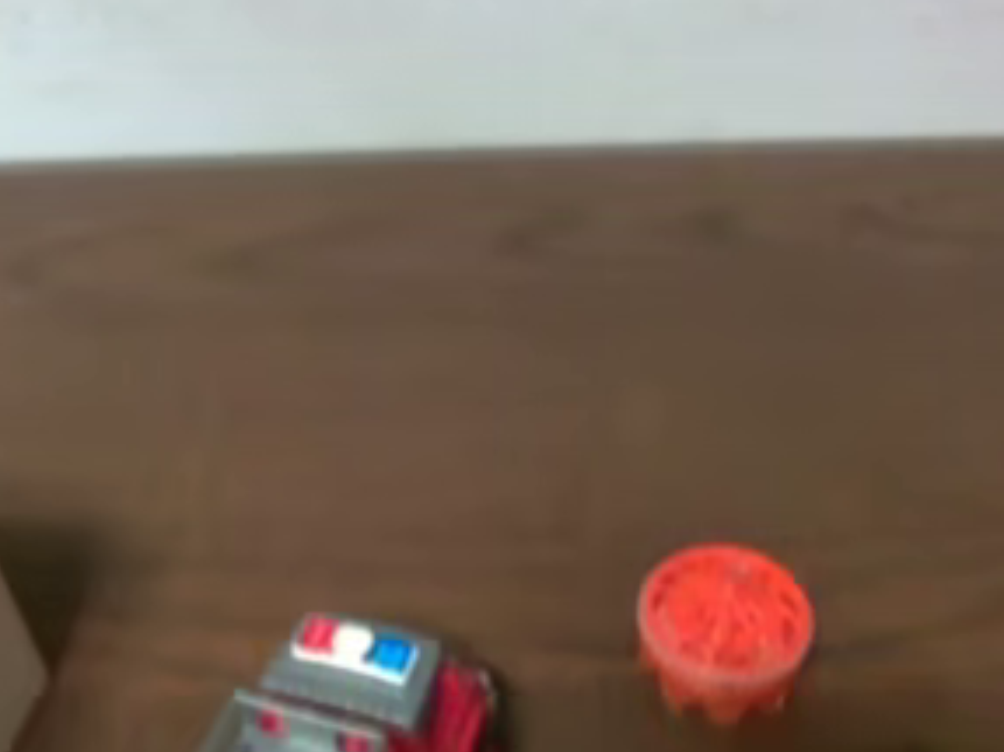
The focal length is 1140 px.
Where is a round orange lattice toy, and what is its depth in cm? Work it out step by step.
Pixel: (725, 617)
Edges: (725, 547), (725, 722)
Size in pixels = 722 - 547 = 175 px
Actual size ≈ 5.3 cm
Depth = focal length * actual size / size in pixels = 1140 * 5.3 / 175 = 34.5 cm
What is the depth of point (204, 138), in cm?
60.2
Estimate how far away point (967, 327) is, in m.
0.474
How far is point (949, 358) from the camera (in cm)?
45.9
